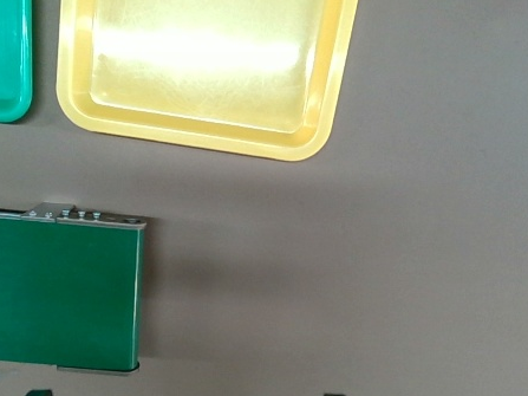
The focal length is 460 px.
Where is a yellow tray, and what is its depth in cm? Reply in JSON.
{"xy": [202, 50], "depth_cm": 44.7}
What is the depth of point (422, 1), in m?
0.437
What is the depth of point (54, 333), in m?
0.454
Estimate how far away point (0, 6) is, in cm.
43.3
